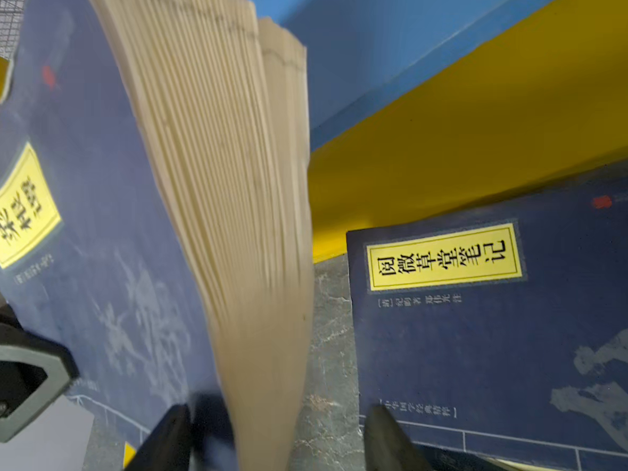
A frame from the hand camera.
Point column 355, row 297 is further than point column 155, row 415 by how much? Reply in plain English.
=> That's about 167 millimetres.
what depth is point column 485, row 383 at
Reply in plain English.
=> 212 millimetres, roughly.
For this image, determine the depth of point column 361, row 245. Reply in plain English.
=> Estimated at 290 millimetres.
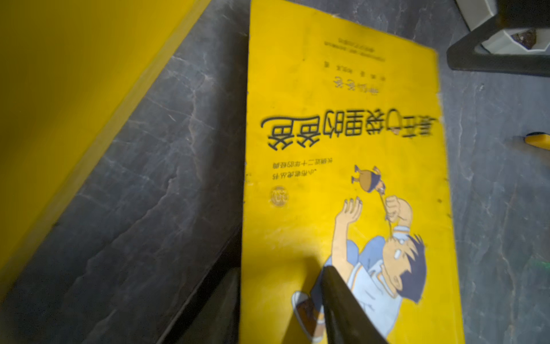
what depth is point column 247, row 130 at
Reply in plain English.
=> 94 millimetres, roughly.
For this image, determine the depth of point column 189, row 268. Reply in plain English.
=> Estimated at 106 millimetres.
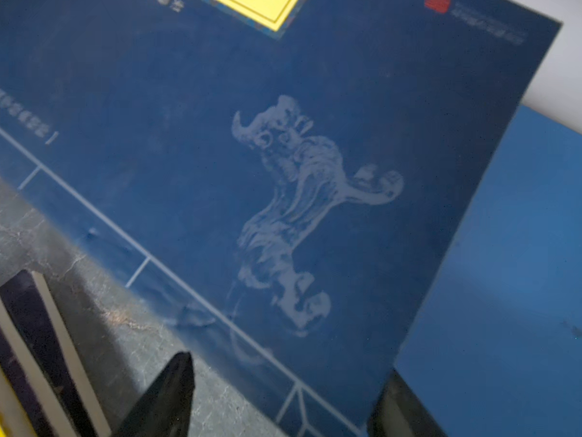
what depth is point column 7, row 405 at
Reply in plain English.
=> 199 millimetres, roughly.
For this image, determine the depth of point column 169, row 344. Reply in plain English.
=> Estimated at 272 millimetres.
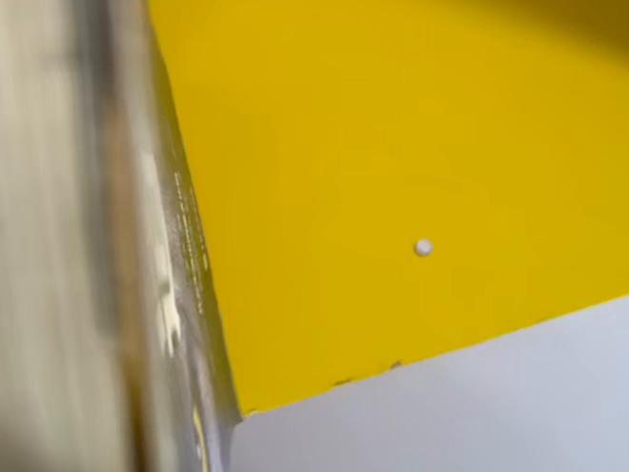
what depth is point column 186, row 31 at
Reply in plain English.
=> 275 millimetres, roughly.
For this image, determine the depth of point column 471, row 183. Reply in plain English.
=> Estimated at 256 millimetres.
